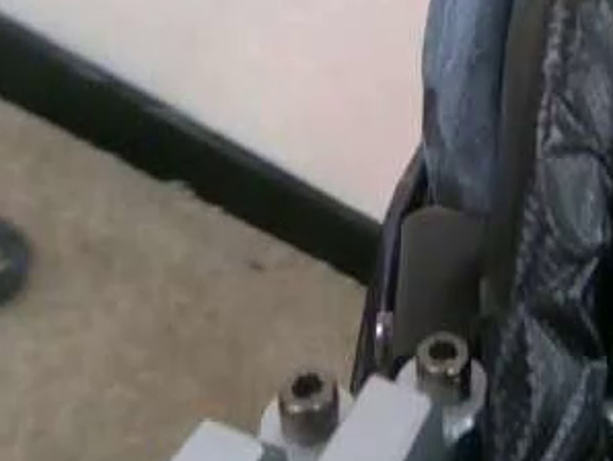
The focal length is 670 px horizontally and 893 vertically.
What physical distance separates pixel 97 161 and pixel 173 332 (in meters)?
0.123

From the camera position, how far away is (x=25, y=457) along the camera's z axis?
16.46 inches

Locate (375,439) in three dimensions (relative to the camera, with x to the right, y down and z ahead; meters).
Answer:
(0.008, 0.018, 0.080)

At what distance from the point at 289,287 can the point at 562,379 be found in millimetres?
468

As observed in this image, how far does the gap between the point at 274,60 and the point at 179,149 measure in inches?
3.82

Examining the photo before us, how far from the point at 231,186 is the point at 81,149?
0.111 m

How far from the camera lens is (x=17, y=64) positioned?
525mm

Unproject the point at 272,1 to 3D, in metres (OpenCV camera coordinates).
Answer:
(-0.021, -0.119, 0.470)

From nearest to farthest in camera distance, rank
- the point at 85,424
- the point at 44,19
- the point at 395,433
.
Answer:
1. the point at 395,433
2. the point at 85,424
3. the point at 44,19

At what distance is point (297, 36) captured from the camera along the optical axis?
480 mm

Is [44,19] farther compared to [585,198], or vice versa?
[44,19]

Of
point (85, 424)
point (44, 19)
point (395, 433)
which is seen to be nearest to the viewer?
point (395, 433)

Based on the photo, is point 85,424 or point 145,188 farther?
point 145,188

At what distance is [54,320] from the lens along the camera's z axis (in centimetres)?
46.6

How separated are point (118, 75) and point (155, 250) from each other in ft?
0.329

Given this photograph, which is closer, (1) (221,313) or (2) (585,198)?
(2) (585,198)

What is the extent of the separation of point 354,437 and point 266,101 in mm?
444

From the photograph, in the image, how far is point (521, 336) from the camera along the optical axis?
0.294 feet

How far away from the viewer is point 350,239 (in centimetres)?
56.1

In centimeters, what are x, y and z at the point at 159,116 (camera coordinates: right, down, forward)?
(-10.6, -6.5, 52.9)

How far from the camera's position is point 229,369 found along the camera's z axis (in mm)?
495

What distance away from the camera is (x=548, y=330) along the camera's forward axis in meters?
0.089

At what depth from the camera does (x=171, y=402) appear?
0.467m
